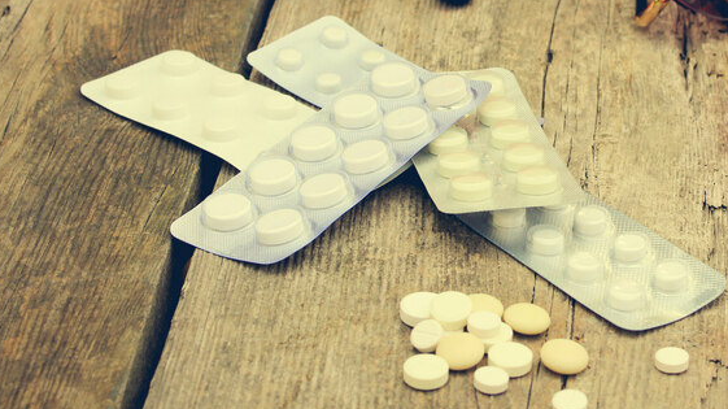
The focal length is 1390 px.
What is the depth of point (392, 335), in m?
0.380
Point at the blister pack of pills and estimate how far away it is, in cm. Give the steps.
Pixel: (326, 164)
Endpoints: (199, 247), (458, 75)
Size in pixels = √((458 − 199)² + (247 − 75)²) = 311 px
True size ≈ 9.1 cm
Depth = focal length × true size / size in pixels = 1390 × 9.1 / 311 = 40.7 cm
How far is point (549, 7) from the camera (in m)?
0.487
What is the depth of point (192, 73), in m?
0.447
